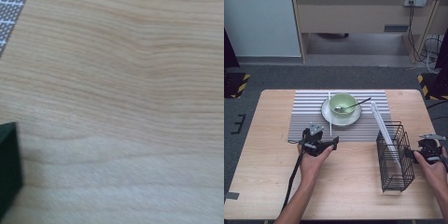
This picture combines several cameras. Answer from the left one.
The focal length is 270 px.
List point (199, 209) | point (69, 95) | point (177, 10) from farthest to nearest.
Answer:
1. point (177, 10)
2. point (69, 95)
3. point (199, 209)

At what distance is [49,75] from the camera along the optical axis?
11.9cm

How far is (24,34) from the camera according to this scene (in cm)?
13.0

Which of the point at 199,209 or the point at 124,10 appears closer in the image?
the point at 199,209

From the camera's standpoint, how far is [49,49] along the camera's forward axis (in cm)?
12.5

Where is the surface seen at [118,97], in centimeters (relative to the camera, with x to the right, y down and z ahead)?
(0.3, -0.6, 11.3)

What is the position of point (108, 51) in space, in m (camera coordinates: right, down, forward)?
(-0.001, -0.028, 0.124)

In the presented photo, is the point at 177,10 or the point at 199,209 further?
the point at 177,10

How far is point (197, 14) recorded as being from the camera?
13.3 cm

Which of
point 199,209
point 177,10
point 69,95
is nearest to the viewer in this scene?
point 199,209

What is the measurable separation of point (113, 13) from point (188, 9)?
0.123ft

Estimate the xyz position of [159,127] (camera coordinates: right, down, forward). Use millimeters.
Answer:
(19, 6, 107)

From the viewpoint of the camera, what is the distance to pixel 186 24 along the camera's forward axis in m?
0.13

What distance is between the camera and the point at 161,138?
0.343ft

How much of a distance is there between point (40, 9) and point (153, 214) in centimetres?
11.0

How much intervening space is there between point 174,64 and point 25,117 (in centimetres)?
6.8

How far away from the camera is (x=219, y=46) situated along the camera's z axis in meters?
0.12

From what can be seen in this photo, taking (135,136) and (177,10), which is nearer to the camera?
(135,136)

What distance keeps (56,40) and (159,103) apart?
2.25 inches

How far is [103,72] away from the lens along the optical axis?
0.12 meters

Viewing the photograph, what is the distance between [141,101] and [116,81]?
0.047 feet

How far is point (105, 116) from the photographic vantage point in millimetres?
109

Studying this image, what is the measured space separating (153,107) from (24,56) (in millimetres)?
63
